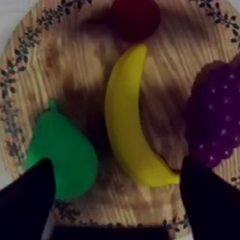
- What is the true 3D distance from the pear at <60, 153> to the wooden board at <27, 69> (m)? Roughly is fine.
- About 0.09 m
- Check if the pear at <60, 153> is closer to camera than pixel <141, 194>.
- Yes
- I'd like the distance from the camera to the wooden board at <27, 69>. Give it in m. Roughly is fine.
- About 0.23 m
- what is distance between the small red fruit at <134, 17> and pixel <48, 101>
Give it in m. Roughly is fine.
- About 0.11 m
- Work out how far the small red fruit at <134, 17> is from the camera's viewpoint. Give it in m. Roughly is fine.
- About 0.20 m
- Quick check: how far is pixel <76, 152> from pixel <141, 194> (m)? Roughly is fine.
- About 0.10 m
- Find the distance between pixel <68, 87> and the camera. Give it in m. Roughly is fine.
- About 0.24 m
